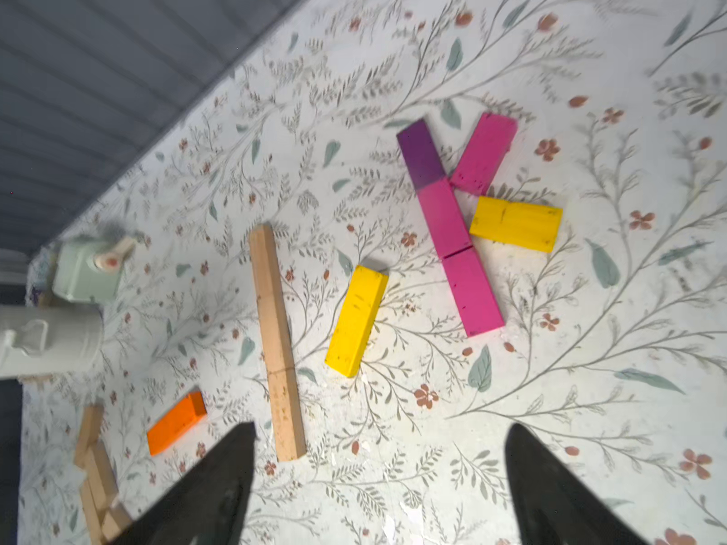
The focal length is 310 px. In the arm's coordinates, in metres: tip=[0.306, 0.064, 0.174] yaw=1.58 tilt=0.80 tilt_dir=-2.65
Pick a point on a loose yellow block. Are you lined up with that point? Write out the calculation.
Loose yellow block: pixel (356, 320)
Where the gripper would land if lowered straight down: (474, 383)
Offset right in the picture ~ -0.099 m
Offset up in the picture ~ 0.047 m
Picture right, in the arm's axes = (cos(yaw), sin(yaw)) = (cos(1.58), sin(1.58)) = (-0.009, 1.000)
Picture up, in the arm's axes = (-sin(yaw), cos(yaw)) = (-1.000, -0.009)
Move = offset right * picture right + offset up * picture up = -0.099 * (-0.009, 1.000) + 0.047 * (-1.000, -0.009) = (-0.046, -0.099) m
Goal = tip + move = (0.306, 0.064) + (-0.046, -0.099) = (0.260, -0.035) m
Distance to move = sqrt((-0.046)**2 + (-0.099)**2) = 0.109 m
Lined up (within 0.02 m)? 0.109 >= 0.02, so no
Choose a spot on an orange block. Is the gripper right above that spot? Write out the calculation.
Orange block: pixel (176, 422)
Where the gripper would land if lowered straight down: (474, 383)
Offset right in the picture ~ -0.341 m
Offset up in the picture ~ -0.057 m
Picture right, in the arm's axes = (cos(yaw), sin(yaw)) = (cos(1.58), sin(1.58)) = (-0.009, 1.000)
Picture up, in the arm's axes = (-sin(yaw), cos(yaw)) = (-1.000, -0.009)
Move = offset right * picture right + offset up * picture up = -0.341 * (-0.009, 1.000) + (-0.057) * (-1.000, -0.009) = (0.060, -0.340) m
Goal = tip + move = (0.306, 0.064) + (0.060, -0.340) = (0.366, -0.276) m
Distance to move = sqrt(0.060**2 + (-0.340)**2) = 0.345 m
Lined up (within 0.02 m)? 0.345 >= 0.02, so no
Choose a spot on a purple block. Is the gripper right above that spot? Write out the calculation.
Purple block: pixel (420, 152)
Where the gripper would land if lowered straight down: (474, 383)
Offset right in the picture ~ -0.031 m
Offset up in the picture ~ 0.183 m
Picture right, in the arm's axes = (cos(yaw), sin(yaw)) = (cos(1.58), sin(1.58)) = (-0.009, 1.000)
Picture up, in the arm's axes = (-sin(yaw), cos(yaw)) = (-1.000, -0.009)
Move = offset right * picture right + offset up * picture up = -0.031 * (-0.009, 1.000) + 0.183 * (-1.000, -0.009) = (-0.183, -0.033) m
Goal = tip + move = (0.306, 0.064) + (-0.183, -0.033) = (0.123, 0.031) m
Distance to move = sqrt((-0.183)**2 + (-0.033)**2) = 0.186 m
Lined up (within 0.02 m)? 0.186 >= 0.02, so no
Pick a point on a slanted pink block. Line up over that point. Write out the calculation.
Slanted pink block: pixel (484, 152)
Where the gripper would land if lowered straight down: (474, 383)
Offset right in the picture ~ 0.023 m
Offset up in the picture ~ 0.169 m
Picture right, in the arm's axes = (cos(yaw), sin(yaw)) = (cos(1.58), sin(1.58)) = (-0.009, 1.000)
Picture up, in the arm's axes = (-sin(yaw), cos(yaw)) = (-1.000, -0.009)
Move = offset right * picture right + offset up * picture up = 0.023 * (-0.009, 1.000) + 0.169 * (-1.000, -0.009) = (-0.169, 0.021) m
Goal = tip + move = (0.306, 0.064) + (-0.169, 0.021) = (0.137, 0.085) m
Distance to move = sqrt((-0.169)**2 + 0.021**2) = 0.170 m
Lined up before the move (within 0.02 m)? 0.170 >= 0.02, so no
